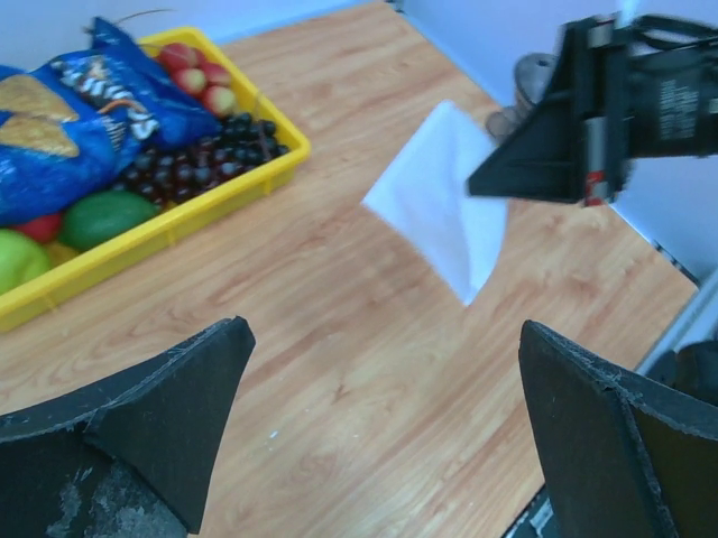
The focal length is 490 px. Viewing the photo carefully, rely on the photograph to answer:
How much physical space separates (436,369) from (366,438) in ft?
0.360

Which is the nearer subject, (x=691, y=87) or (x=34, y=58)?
(x=691, y=87)

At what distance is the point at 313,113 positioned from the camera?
0.679m

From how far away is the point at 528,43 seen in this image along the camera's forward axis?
76.0cm

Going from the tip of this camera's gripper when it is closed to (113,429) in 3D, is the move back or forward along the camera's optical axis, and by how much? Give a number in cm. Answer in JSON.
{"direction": "back", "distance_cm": 6.9}

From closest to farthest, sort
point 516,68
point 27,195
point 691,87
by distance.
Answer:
point 691,87
point 27,195
point 516,68

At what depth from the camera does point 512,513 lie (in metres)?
0.464

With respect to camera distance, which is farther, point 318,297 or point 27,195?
point 318,297

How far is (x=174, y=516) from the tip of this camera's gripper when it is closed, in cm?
7.3

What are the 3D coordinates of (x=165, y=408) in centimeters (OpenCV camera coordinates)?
(-3.8, 2.8, 9.8)

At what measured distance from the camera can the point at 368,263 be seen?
1.888 feet

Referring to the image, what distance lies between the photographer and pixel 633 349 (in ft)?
1.939

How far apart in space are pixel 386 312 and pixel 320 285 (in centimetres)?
8.0

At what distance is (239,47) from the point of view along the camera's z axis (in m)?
0.718

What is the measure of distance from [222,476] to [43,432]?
1.337 ft

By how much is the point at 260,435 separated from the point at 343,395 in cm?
8.9

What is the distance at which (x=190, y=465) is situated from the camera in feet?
0.362

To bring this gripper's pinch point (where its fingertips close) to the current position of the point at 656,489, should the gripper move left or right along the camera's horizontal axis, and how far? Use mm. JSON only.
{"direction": "right", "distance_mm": 40}

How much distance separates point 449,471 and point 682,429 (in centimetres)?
44.4

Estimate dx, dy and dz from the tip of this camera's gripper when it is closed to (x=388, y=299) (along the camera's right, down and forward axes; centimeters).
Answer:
(2.8, 1.7, 40.7)

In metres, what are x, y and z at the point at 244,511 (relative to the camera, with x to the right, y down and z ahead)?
(-0.100, 0.211, 0.422)

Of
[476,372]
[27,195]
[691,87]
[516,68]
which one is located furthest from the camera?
[476,372]

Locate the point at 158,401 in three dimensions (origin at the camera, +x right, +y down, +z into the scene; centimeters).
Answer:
(-3.8, 2.6, 9.5)

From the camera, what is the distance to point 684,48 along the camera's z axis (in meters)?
0.237

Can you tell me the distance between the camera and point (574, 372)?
0.104 meters

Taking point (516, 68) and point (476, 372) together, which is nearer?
point (516, 68)

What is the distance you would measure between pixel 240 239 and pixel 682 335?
581 mm
